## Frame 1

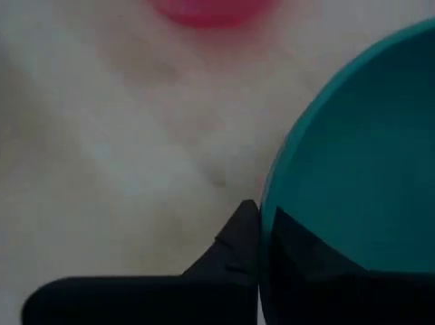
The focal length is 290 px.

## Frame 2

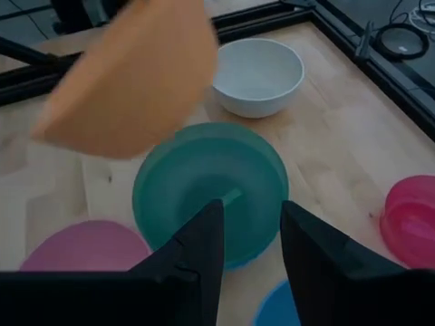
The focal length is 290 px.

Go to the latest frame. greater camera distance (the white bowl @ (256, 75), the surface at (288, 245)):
the white bowl @ (256, 75)
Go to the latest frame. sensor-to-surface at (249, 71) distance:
520 mm
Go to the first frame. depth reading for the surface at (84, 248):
174 mm
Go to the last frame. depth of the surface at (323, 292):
67 mm
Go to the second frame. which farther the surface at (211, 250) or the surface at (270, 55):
the surface at (270, 55)
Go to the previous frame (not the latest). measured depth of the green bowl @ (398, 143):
123 mm
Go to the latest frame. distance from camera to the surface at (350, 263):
61 mm
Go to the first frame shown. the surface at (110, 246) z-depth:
174 mm
